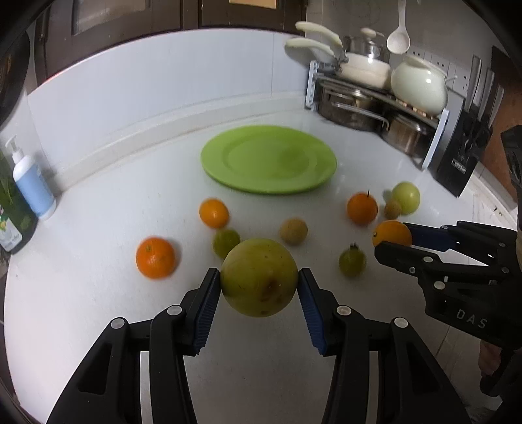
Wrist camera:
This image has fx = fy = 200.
**Would a gripper nudging the pale fruit located at <405, 192> straight to the image's closest side edge push it left or right?**
right

**Which should a helper touch first if told to work through the objects from right to left in this photo, the pale fruit located at <405, 192> or the yellow-green fruit located at <258, 270>?**
the pale fruit

**If I'm facing the camera, should I look to my left or right of the orange fruit located at <155, 253> to find the yellow-green fruit located at <258, 270>?**
left

**Is the claim 'the yellow-green fruit located at <258, 270> is nearer the camera than the pale fruit located at <405, 192>' true?**
yes

